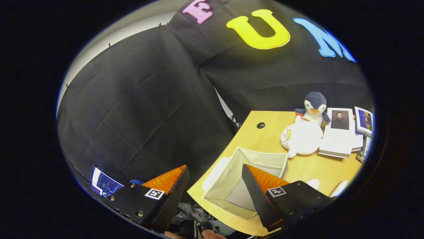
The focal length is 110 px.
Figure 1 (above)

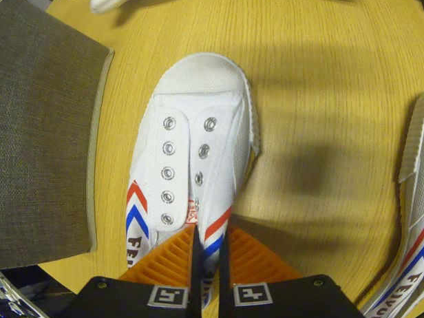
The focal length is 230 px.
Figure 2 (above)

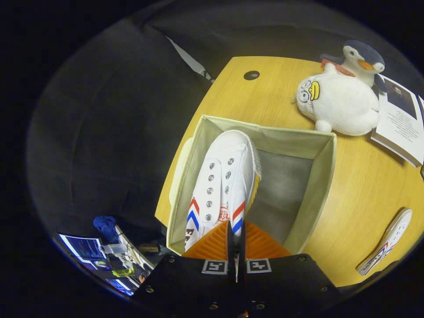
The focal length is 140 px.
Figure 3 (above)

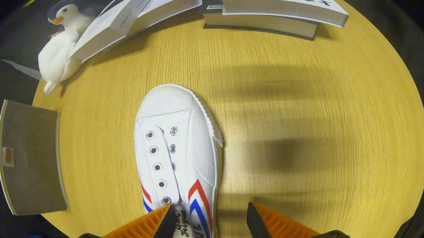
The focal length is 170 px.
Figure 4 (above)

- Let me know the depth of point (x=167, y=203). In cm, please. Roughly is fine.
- 14 cm from the camera.
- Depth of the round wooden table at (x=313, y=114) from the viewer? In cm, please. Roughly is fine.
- Roughly 18 cm.
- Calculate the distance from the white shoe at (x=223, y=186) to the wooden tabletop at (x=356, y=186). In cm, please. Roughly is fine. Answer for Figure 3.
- 31 cm or so.
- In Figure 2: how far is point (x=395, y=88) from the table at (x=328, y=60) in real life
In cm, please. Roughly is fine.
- About 7 cm, straight-line.
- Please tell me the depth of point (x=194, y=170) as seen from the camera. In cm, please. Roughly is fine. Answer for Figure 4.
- About 14 cm.
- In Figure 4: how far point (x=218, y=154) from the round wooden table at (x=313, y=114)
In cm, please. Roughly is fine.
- Roughly 13 cm.
